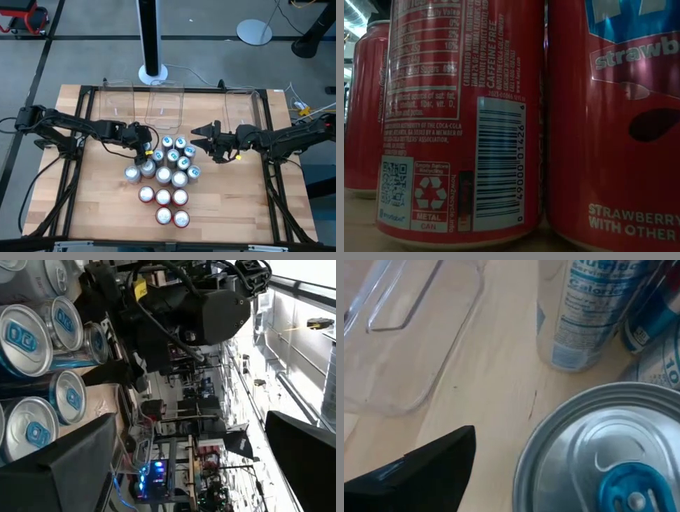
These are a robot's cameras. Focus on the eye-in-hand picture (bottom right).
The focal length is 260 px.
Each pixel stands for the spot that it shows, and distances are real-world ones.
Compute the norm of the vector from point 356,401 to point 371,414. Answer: 0.6 in
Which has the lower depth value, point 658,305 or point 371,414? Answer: point 658,305
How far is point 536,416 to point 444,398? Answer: 2.8 in
